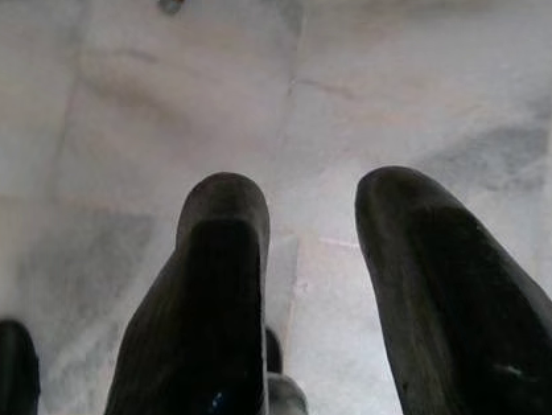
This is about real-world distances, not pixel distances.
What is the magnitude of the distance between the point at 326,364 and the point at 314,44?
15.46 inches

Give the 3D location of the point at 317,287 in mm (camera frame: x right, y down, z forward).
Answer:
(49, 96, 657)

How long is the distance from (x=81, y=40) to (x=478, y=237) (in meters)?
0.688

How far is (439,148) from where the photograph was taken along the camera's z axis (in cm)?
67.2

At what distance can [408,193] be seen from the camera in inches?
3.46

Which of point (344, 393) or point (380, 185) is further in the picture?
point (344, 393)

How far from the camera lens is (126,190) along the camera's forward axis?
0.653 m

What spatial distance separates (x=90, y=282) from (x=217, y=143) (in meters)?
0.232

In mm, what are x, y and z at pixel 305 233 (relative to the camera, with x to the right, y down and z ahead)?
(35, 31, 661)

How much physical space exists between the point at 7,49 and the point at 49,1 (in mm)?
84

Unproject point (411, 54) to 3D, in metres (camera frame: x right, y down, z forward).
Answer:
(0.170, -0.193, 0.672)

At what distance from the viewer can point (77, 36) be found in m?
0.661

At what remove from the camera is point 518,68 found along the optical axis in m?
0.678

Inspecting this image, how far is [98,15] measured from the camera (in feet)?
2.173

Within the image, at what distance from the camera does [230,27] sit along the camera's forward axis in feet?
2.180

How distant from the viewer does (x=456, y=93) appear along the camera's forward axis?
26.53 inches

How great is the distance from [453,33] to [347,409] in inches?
18.81

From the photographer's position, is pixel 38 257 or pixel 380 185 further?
pixel 38 257

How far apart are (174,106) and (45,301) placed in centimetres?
29.0

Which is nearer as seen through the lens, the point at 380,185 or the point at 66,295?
the point at 380,185

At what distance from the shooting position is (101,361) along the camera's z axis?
643 mm
